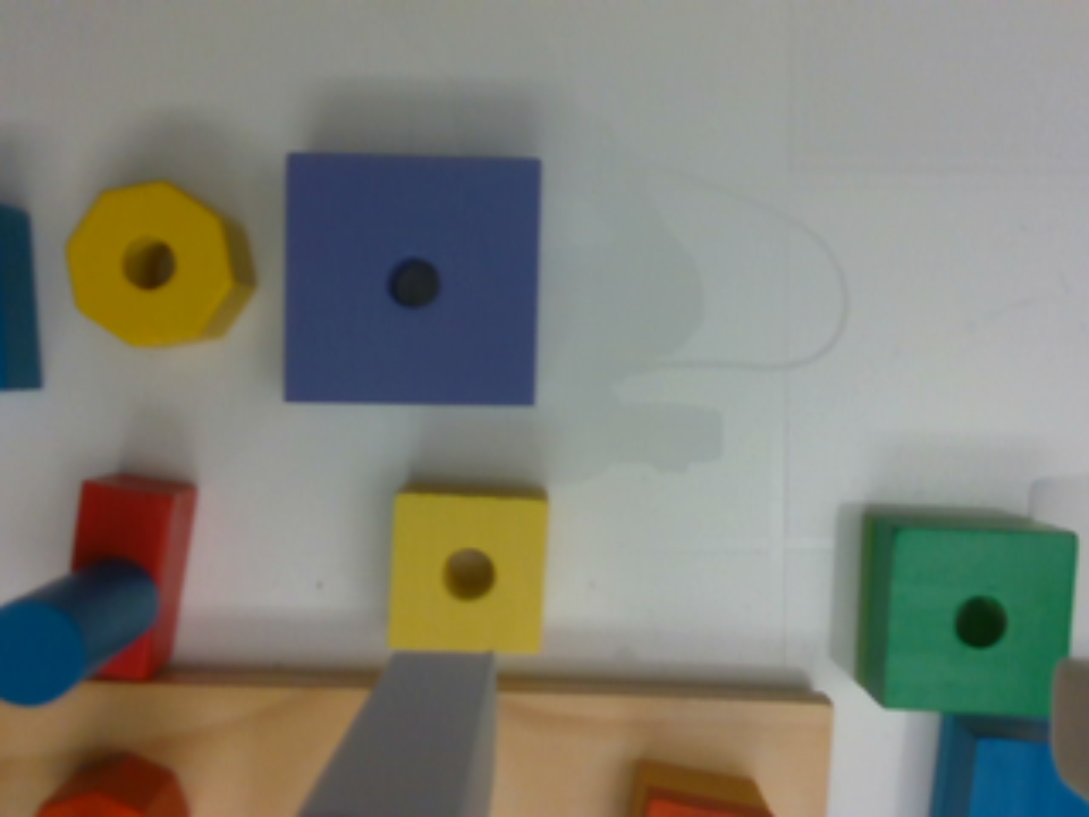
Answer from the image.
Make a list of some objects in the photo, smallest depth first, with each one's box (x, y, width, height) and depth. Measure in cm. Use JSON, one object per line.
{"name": "blue square block", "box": [932, 715, 157, 102], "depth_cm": 34.1}
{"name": "blue rectangular block", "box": [0, 204, 41, 187], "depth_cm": 34.5}
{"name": "yellow square block", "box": [388, 490, 160, 164], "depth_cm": 34.7}
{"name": "blue square block", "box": [286, 153, 255, 252], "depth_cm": 34.7}
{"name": "yellow octagonal block", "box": [68, 180, 187, 167], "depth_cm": 34.9}
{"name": "green block", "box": [858, 511, 221, 207], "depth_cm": 35.1}

